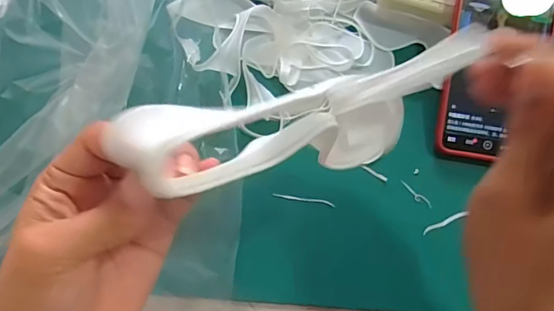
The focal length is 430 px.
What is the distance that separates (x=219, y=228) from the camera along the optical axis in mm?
314

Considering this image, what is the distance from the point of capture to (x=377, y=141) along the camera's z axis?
0.23 metres

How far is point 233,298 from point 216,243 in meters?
0.04

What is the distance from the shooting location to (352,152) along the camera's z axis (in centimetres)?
22.3

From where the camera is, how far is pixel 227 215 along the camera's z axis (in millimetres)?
313

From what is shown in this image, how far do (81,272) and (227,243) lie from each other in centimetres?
13.8

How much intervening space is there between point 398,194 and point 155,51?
229mm

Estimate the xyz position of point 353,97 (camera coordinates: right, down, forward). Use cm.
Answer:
(3.5, -2.6, 19.6)

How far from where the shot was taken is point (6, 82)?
296 millimetres

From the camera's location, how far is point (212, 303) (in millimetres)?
301

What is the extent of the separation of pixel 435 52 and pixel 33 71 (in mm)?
272

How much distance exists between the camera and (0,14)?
267mm

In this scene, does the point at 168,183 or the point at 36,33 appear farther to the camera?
the point at 36,33

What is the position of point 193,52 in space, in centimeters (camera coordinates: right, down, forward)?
(-7.2, -8.9, 37.2)

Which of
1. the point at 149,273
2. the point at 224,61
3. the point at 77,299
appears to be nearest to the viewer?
the point at 77,299

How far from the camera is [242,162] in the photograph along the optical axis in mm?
190

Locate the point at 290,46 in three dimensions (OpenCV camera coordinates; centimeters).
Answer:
(1.1, -9.2, 36.5)

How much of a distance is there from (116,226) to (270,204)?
0.15 meters

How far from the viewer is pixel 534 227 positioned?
181mm

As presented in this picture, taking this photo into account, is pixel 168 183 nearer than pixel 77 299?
Yes

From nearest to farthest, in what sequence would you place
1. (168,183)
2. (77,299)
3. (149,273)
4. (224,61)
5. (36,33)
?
(168,183)
(77,299)
(149,273)
(36,33)
(224,61)

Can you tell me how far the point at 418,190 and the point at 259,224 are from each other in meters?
0.13
